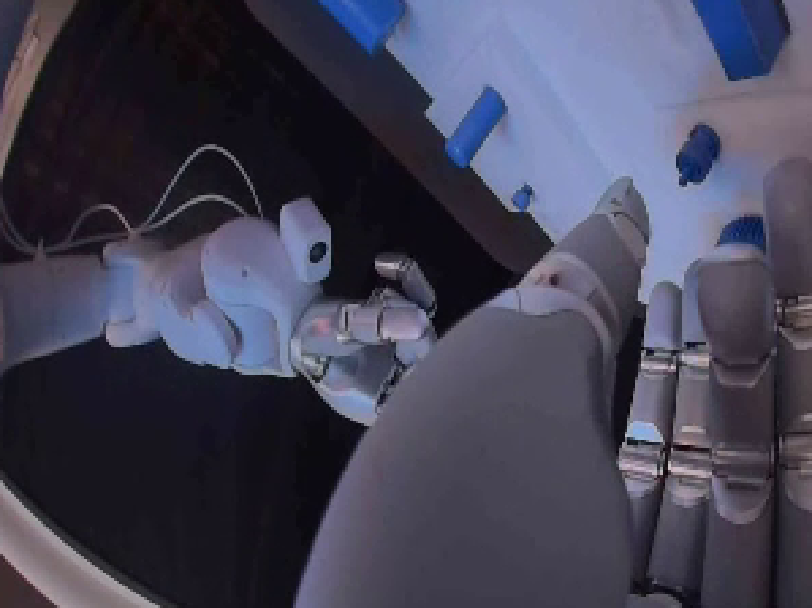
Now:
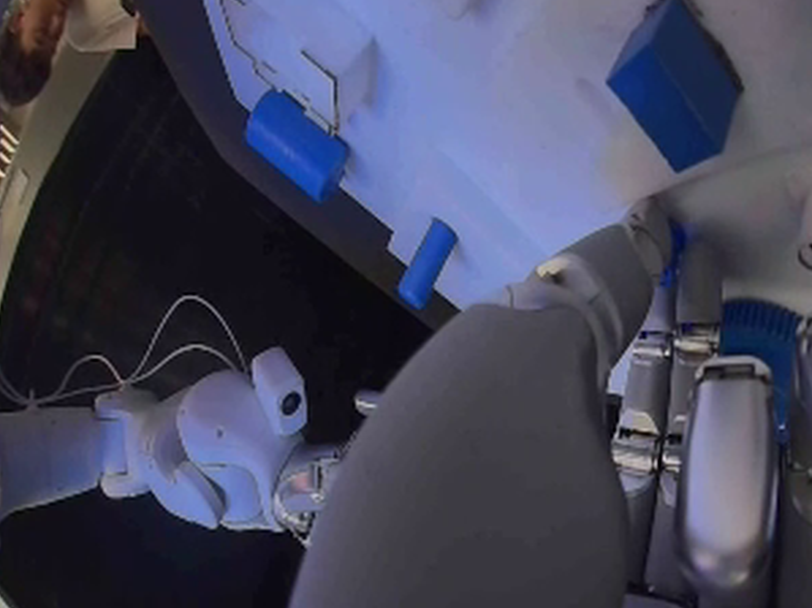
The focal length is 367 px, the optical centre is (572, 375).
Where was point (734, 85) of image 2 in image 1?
[785, 28]
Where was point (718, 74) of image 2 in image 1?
[774, 16]
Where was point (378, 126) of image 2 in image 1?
out of view
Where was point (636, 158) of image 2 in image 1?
[696, 65]
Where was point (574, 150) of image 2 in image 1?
[639, 47]
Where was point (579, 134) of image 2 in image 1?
[647, 34]
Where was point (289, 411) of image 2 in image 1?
[315, 259]
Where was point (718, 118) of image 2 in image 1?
[768, 47]
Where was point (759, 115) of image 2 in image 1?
[799, 56]
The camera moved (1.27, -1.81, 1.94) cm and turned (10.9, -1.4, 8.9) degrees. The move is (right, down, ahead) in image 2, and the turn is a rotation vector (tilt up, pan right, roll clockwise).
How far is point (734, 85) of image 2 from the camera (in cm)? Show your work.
Match in image 1: (785, 28)
Lens distortion: too large to triangulate
Depth ≈ 6.1 cm
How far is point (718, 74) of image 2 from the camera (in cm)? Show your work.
Match in image 1: (774, 16)
Lens distortion: too large to triangulate
Depth ≈ 5.8 cm
